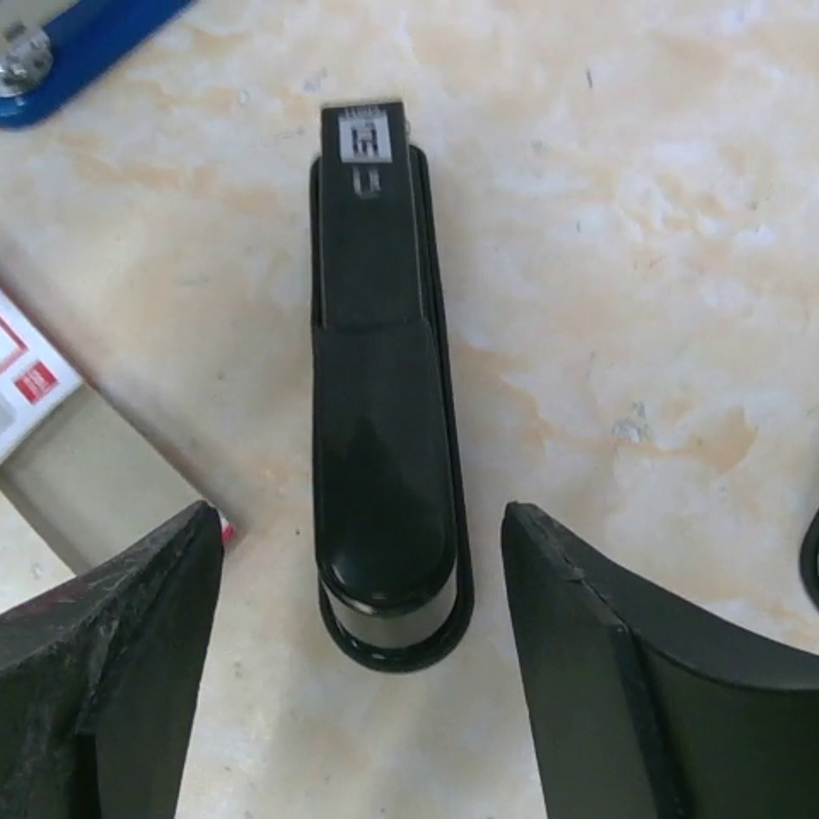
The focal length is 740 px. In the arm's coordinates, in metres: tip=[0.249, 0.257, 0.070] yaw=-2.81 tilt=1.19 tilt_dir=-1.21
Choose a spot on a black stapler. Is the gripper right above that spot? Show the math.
Black stapler: pixel (393, 550)
Going straight down, the gripper lands at: (366, 516)
Gap right in the image ≈ 0.006 m
Gap up in the image ≈ -0.007 m
Image right, in the arm's axes = (cos(yaw), sin(yaw)) = (cos(-2.81), sin(-2.81)) = (-0.946, -0.326)
Image up, in the arm's axes = (-sin(yaw), cos(yaw)) = (0.326, -0.946)
Move = gap right × image right + gap up × image up = 0.006 × (-0.946, -0.326) + (-0.007) × (0.326, -0.946) = (-0.008, 0.005) m
New position = tip + move = (0.249, 0.257) + (-0.008, 0.005) = (0.241, 0.262) m
Distance to move = √((-0.008)² + 0.005²) = 0.009 m
Lined up (within 0.02 m)? 0.009 < 0.02, so yes
